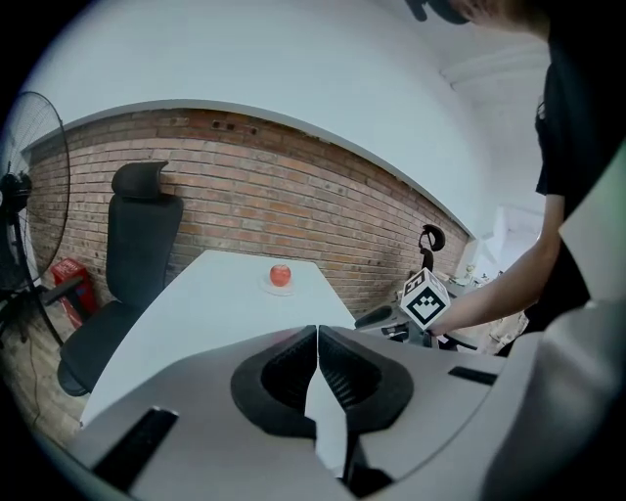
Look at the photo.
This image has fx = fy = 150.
Point (x=367, y=184) lies at roughly 860 millimetres from the camera.
Point (x=181, y=229) sits 601 millimetres from the camera.
Comparing point (x=285, y=256) and point (x=315, y=311), the smaller distance from the camera belongs to point (x=315, y=311).
Point (x=392, y=191) sits 940 millimetres from the camera.
